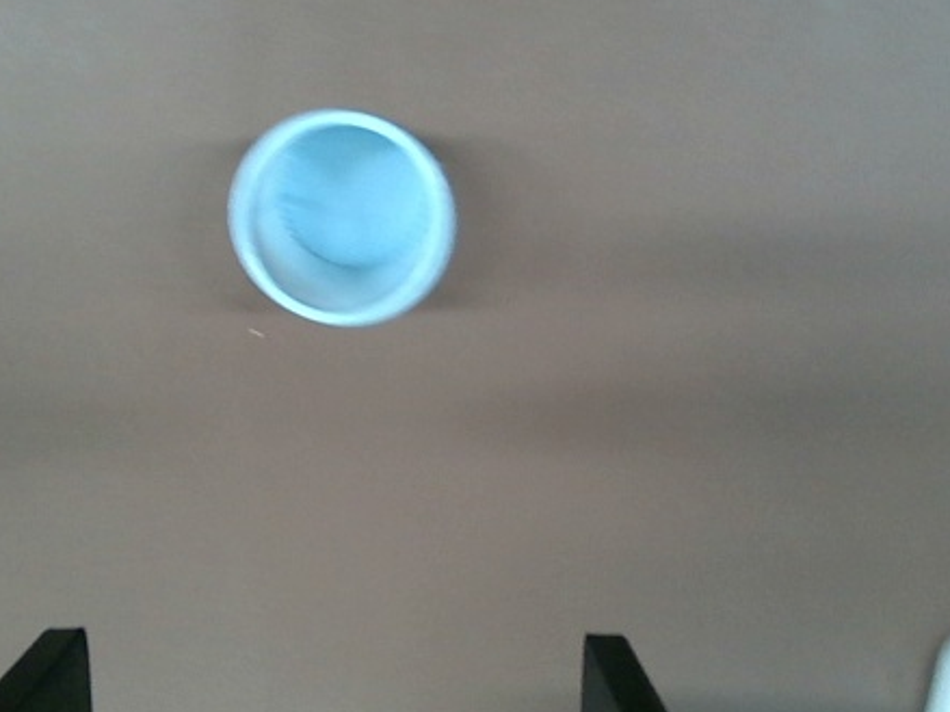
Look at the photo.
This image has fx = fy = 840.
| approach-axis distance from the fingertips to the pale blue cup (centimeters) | 29.3 |
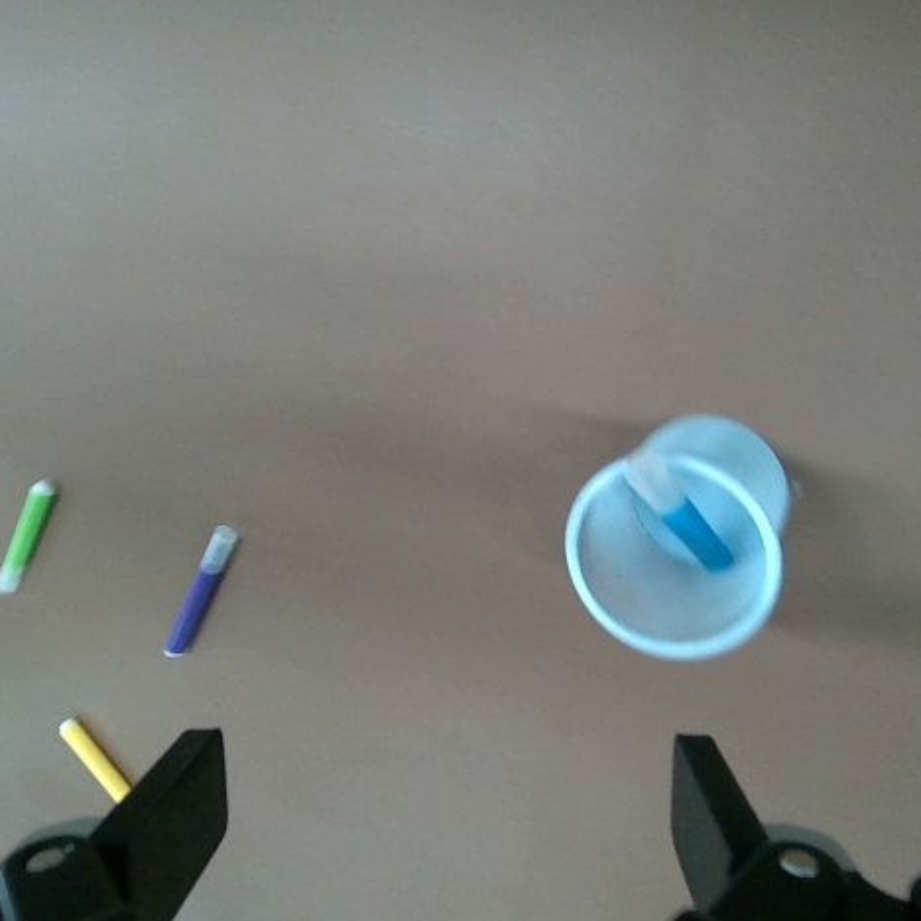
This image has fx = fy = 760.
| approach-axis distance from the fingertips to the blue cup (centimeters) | 19.7 |
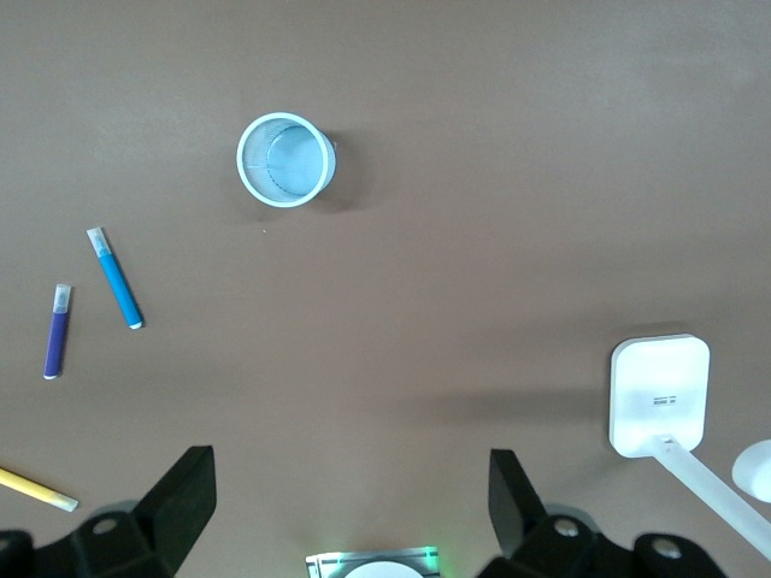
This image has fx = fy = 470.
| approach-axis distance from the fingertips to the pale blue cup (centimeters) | 40.2 |
